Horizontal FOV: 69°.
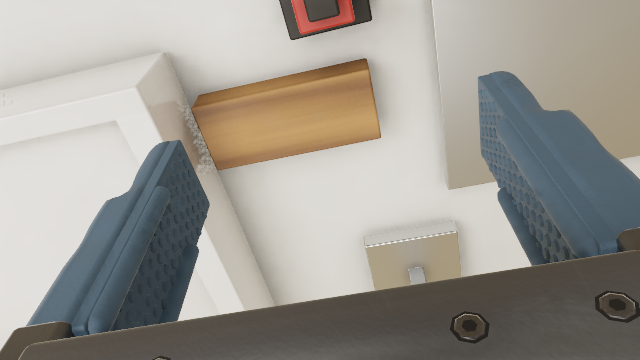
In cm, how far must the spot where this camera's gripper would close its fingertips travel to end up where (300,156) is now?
26.0

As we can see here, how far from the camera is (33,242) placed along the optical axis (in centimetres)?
39.7

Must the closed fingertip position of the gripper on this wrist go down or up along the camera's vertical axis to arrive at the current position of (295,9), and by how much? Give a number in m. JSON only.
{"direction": "up", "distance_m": 0.094}

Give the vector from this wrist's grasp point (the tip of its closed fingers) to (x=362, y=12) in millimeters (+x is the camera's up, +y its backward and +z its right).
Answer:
(104, -166, 25)

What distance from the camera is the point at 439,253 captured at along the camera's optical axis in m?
0.452

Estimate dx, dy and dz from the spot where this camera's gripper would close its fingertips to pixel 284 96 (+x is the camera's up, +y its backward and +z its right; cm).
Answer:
(5.2, -19.8, -3.1)

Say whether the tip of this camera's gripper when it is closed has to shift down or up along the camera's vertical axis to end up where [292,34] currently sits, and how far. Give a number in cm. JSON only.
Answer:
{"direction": "up", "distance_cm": 9.2}

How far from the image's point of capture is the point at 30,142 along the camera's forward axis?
0.341 meters

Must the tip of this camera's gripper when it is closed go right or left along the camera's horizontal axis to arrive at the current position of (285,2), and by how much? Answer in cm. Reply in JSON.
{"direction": "left", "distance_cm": 2.7}

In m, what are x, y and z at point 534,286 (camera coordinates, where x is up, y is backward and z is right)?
(-0.014, -0.062, 0.029)

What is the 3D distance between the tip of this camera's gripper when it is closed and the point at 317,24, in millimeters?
163

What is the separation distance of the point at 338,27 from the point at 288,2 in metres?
0.038

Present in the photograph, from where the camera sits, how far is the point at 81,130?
33.5cm

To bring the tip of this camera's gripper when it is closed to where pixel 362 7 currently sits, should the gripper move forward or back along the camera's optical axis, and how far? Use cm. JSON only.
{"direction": "forward", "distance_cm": 16.4}

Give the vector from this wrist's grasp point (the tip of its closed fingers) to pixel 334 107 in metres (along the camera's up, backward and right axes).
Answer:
(0.044, -0.203, 0.007)

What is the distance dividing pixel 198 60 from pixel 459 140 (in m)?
0.222

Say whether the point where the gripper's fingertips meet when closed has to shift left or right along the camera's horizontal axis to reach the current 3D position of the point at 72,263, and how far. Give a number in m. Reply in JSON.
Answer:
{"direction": "left", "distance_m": 0.061}

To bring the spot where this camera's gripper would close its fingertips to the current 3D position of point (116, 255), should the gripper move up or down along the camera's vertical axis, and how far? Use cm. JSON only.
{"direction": "down", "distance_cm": 2.9}

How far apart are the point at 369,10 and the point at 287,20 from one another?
0.188 ft

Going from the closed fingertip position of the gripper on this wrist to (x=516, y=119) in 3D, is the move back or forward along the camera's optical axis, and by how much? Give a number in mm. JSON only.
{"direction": "back", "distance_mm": 39}
